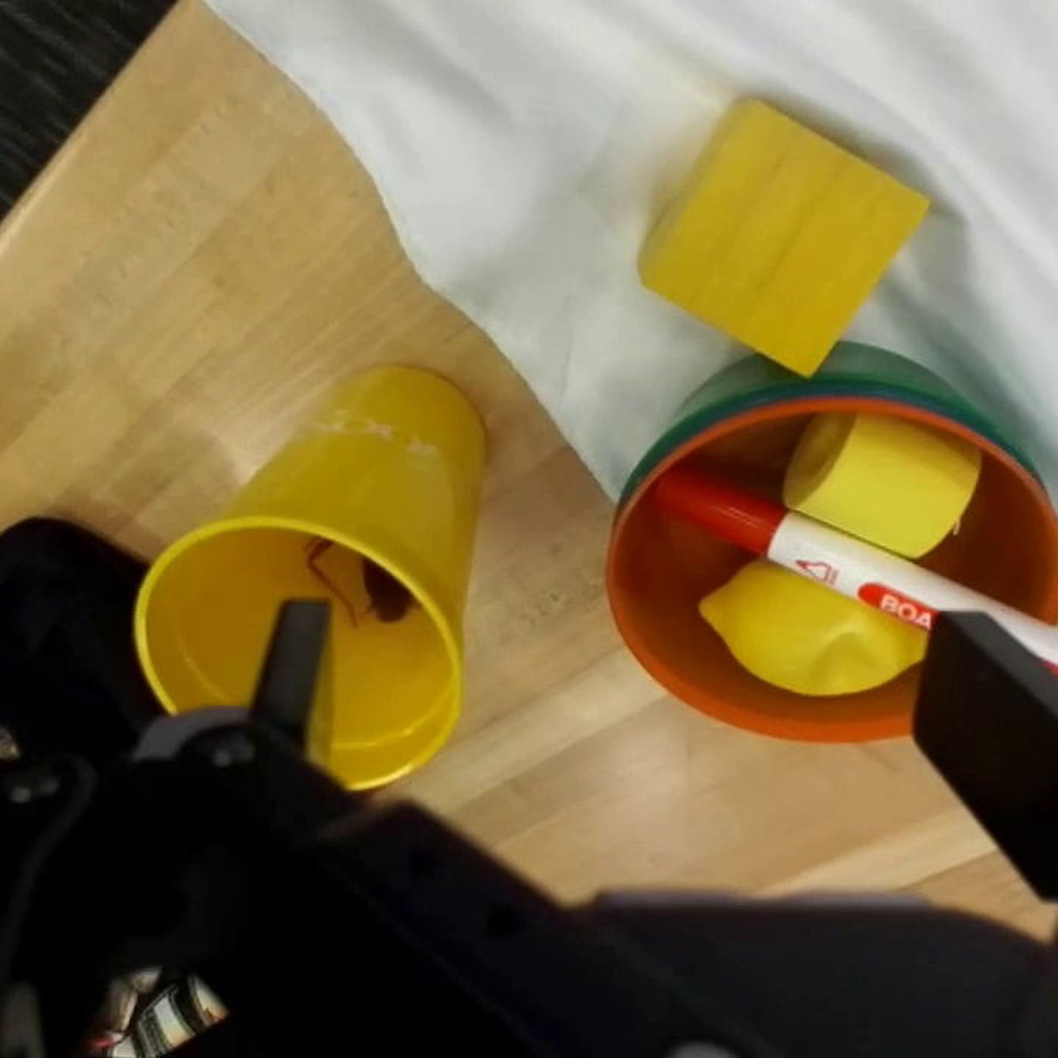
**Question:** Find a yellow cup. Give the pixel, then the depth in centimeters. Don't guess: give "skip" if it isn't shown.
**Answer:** (391, 457), 29.8 cm

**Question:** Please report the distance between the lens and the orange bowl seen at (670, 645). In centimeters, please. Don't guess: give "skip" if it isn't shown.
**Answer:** 33.4 cm

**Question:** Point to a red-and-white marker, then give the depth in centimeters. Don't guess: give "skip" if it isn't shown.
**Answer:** (854, 565), 29.6 cm

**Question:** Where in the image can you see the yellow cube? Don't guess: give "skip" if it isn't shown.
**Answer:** (788, 234)

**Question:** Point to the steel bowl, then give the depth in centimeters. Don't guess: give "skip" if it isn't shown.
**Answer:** skip

